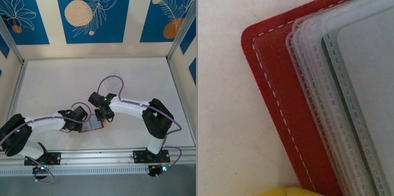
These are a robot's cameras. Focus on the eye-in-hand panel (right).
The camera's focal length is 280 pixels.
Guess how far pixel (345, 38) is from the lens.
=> approximately 6.9cm
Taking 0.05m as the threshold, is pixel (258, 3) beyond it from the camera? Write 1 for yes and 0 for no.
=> 1
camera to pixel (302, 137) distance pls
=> approximately 8.1cm
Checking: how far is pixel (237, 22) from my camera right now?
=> approximately 8.1cm
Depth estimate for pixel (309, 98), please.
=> approximately 7.7cm
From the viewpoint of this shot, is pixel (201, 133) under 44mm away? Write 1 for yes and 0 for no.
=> 0
